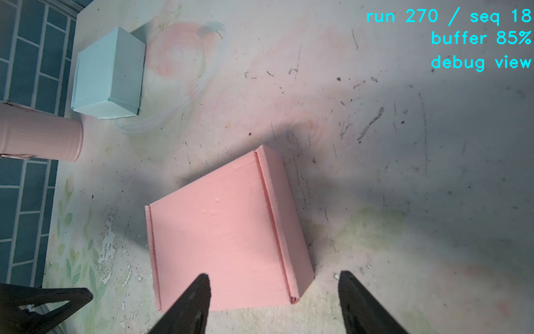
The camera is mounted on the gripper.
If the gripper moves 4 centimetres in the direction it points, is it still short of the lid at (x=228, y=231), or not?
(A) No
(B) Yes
B
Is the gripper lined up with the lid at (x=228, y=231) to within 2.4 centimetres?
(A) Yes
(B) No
B
